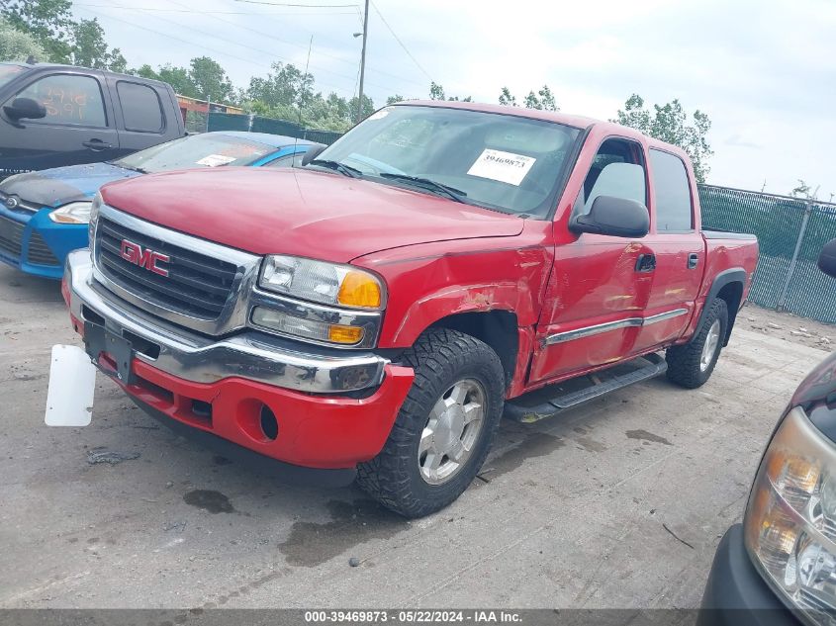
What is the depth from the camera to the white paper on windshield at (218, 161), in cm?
657.8
